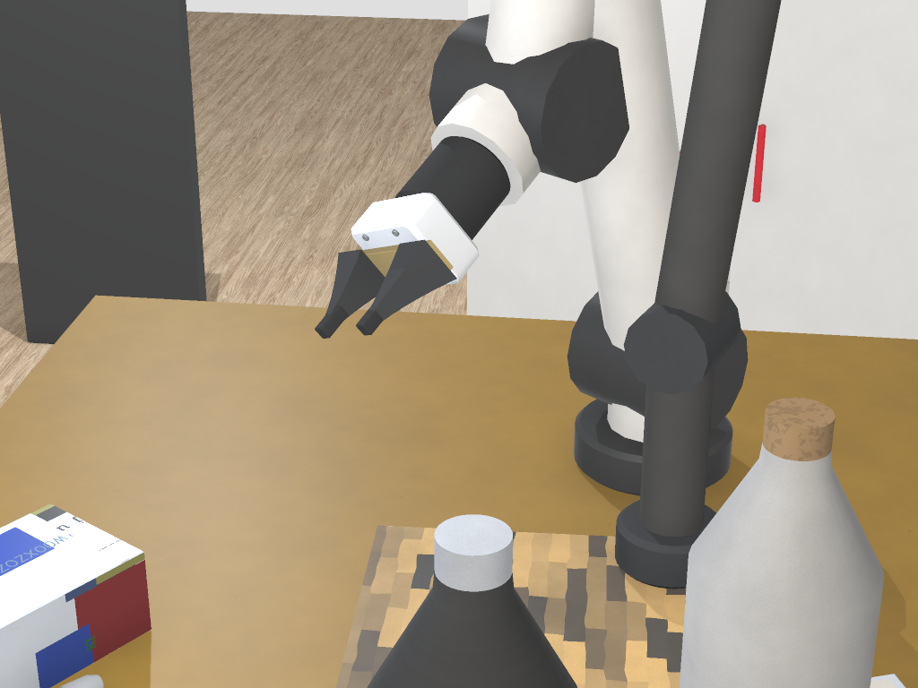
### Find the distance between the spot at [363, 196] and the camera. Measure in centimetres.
About 381.5 cm from the camera.

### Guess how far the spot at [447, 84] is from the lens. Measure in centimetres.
111.5 cm or so.

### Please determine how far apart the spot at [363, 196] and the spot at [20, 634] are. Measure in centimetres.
Estimated: 284.5 cm.

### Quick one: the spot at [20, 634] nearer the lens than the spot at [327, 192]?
Yes.

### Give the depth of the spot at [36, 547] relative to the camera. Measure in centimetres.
About 108.7 cm.

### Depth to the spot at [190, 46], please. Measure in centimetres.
About 505.0 cm.

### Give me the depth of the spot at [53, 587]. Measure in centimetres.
104.5 cm from the camera.

